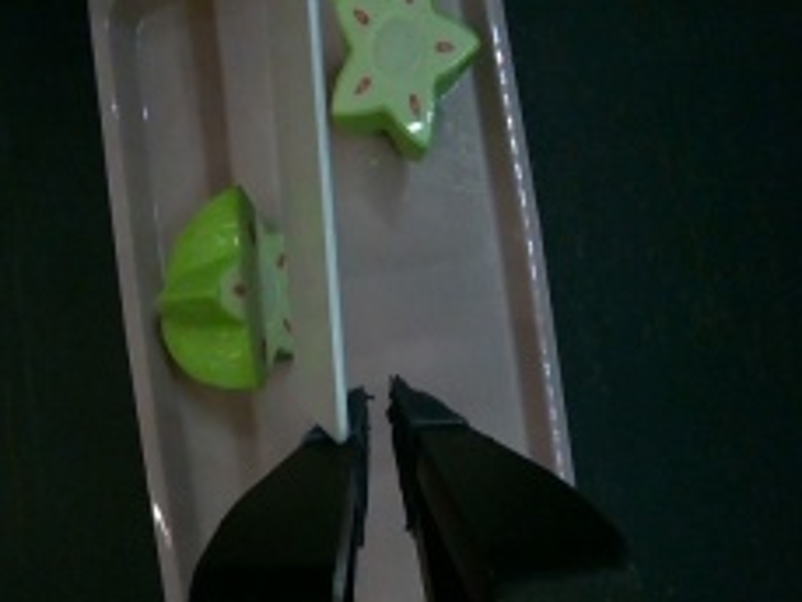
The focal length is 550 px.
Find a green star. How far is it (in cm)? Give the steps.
Pixel: (404, 54)
Edge pixels: (342, 24), (452, 79)
Apparent span = √((452 − 342)² + (79 − 24)²) = 123 px
Real span ≈ 3.7 cm
Depth = focal length × real span / apparent span = 550 × 3.7 / 123 = 16.5 cm
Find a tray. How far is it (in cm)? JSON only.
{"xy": [443, 278], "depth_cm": 20.0}
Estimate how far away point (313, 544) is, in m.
0.08
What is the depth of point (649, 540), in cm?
19.5
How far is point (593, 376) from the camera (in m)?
0.20
